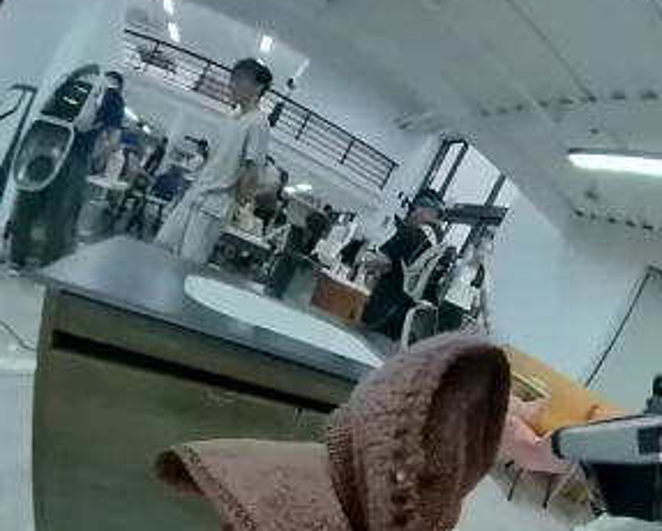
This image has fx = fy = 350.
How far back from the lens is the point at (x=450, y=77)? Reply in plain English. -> In camera coordinates, the point at (x=450, y=77) has a depth of 319.7 cm.
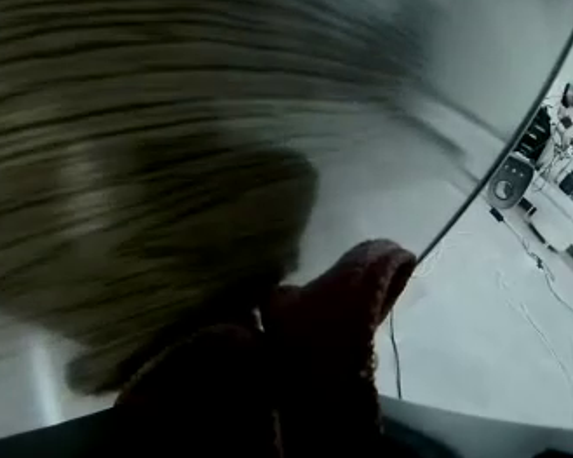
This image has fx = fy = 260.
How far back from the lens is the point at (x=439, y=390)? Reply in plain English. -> In camera coordinates, the point at (x=439, y=390) has a depth of 59.1 cm.
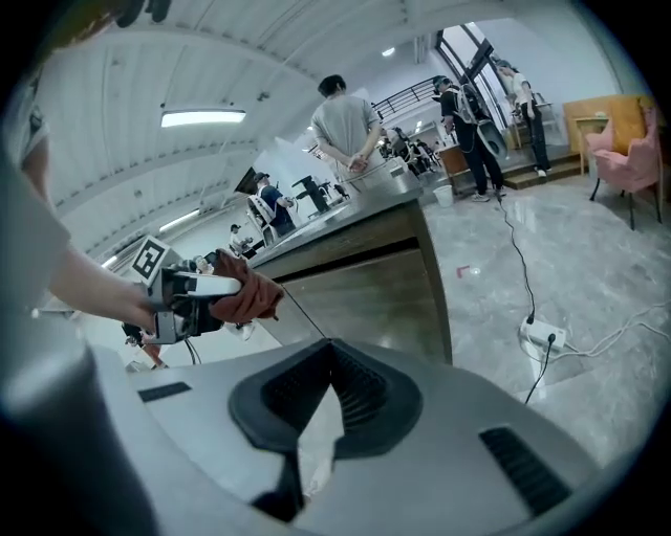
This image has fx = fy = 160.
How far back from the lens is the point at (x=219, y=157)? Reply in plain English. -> In camera coordinates, the point at (x=219, y=157) has a depth of 262.8 cm.
